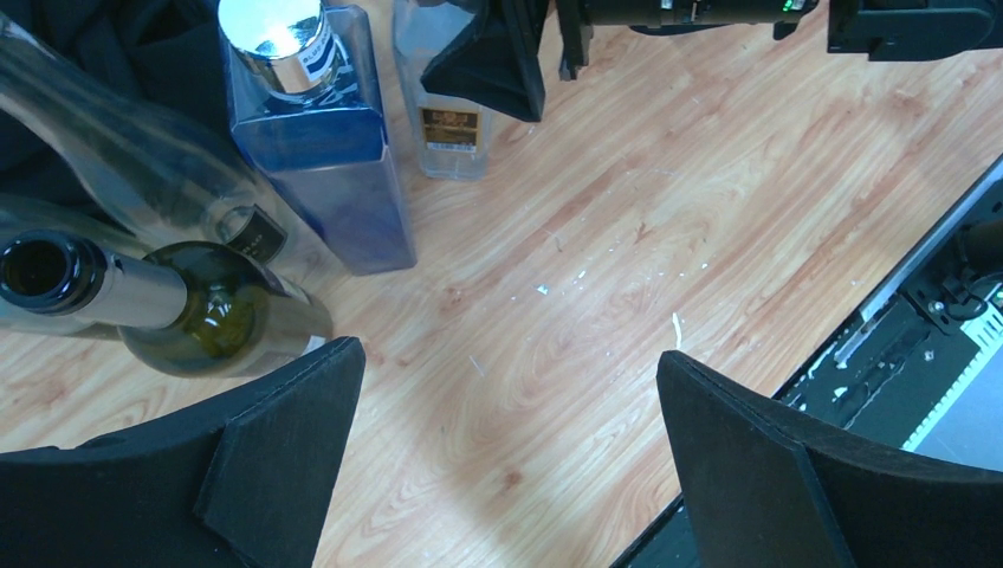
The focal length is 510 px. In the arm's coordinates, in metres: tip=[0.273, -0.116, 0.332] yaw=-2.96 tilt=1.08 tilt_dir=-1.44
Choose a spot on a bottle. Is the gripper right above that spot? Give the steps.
Bottle: pixel (308, 124)
Where the gripper would land: (474, 380)
Gap right in the picture ≈ -0.079 m
Gap up in the picture ≈ 0.092 m
Picture right, in the arm's axes = (cos(yaw), sin(yaw)) = (cos(-2.96), sin(-2.96)) = (-0.984, -0.181)
Picture up, in the arm's axes = (-sin(yaw), cos(yaw)) = (0.181, -0.984)
Move = gap right × picture right + gap up × picture up = -0.079 × (-0.984, -0.181) + 0.092 × (0.181, -0.984) = (0.094, -0.076) m
Goal = tip + move = (0.273, -0.116) + (0.094, -0.076) = (0.367, -0.192) m
Distance to move = √(0.094² + (-0.076)²) = 0.121 m
Lined up (within 0.02 m)? 0.121 ≥ 0.02, so no
